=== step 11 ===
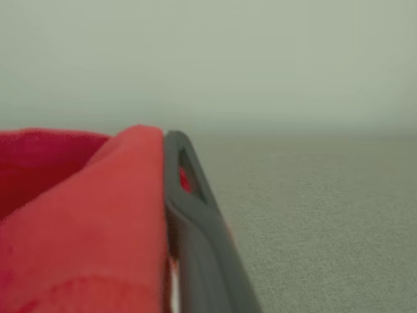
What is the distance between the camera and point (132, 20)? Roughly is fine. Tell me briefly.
The depth is 0.41 meters.

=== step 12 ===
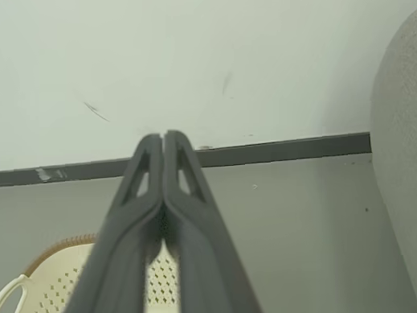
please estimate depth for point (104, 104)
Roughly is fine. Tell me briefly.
Approximately 0.71 meters.

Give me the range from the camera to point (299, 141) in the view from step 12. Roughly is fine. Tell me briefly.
Roughly 0.72 meters from the viewpoint.

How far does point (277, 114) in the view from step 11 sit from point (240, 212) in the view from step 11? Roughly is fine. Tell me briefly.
It's about 0.22 meters.

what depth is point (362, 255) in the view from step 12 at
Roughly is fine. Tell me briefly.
Approximately 0.60 meters.

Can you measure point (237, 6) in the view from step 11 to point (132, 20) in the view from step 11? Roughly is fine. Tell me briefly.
Best guess: 0.11 meters.

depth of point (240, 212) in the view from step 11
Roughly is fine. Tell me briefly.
I'd estimate 0.40 meters.

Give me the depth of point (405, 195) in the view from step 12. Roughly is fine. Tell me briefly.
The camera is 0.41 meters from point (405, 195) in the view from step 12.

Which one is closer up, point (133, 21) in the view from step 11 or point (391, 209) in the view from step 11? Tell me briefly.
Looks like point (133, 21) in the view from step 11.

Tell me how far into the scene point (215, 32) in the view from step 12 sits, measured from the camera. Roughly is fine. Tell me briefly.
Close to 0.59 meters.

